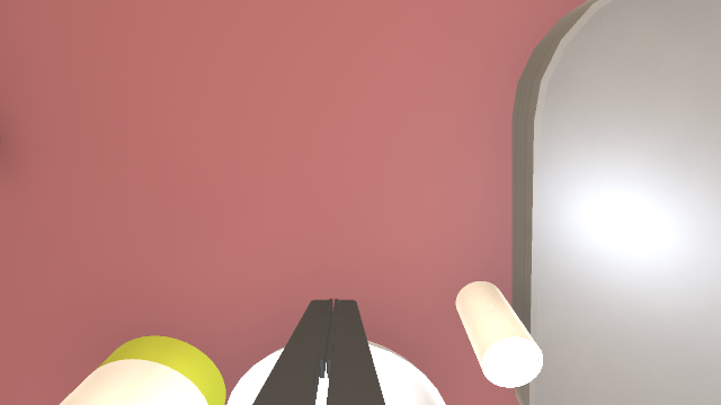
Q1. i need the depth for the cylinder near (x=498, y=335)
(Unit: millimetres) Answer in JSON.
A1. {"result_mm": 113}

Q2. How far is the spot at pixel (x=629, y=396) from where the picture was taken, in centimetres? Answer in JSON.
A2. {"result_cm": 15.5}

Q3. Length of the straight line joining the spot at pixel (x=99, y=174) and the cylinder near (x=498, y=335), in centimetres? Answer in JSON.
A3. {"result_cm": 15.7}

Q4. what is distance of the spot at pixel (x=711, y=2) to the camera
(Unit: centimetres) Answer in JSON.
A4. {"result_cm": 11.3}

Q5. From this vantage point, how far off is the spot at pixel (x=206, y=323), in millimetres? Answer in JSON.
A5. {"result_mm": 155}

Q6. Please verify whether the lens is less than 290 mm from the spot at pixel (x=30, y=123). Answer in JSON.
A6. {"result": true}

